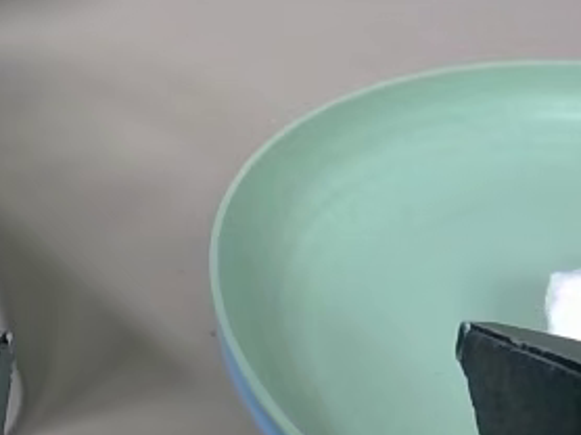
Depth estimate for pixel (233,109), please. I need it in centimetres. approx. 29.9 cm
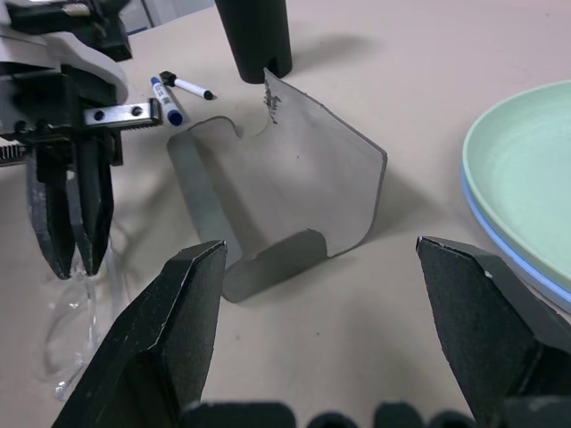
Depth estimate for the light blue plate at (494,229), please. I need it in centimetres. approx. 16.5 cm
